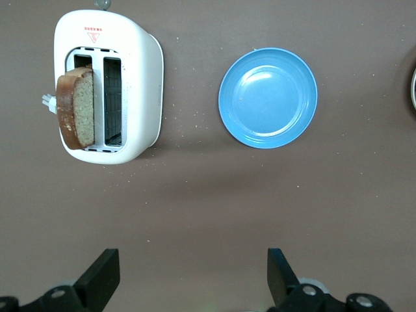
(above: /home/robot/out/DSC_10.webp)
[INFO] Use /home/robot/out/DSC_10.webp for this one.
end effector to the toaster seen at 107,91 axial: 9 inches.
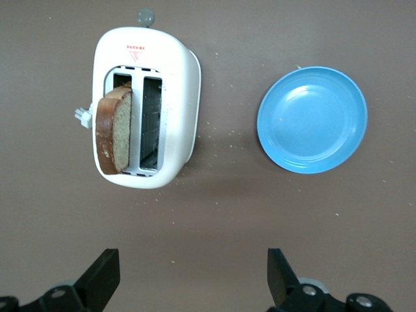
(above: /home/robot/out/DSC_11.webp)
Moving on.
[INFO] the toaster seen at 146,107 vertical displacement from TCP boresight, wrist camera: Up 5 inches.
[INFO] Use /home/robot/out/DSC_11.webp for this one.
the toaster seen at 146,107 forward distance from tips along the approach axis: 8 inches.
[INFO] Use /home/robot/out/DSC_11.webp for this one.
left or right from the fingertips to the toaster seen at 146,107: Left.
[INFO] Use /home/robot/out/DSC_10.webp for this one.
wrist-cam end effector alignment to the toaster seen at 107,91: Left 6 inches, then up 6 inches.
